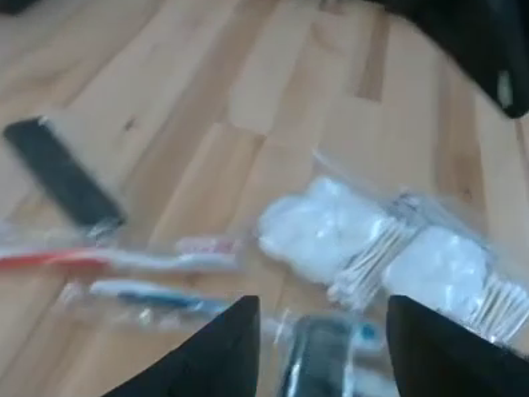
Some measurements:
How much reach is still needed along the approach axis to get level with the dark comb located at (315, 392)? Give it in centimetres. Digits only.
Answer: 7.7
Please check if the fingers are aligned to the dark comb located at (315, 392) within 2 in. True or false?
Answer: False
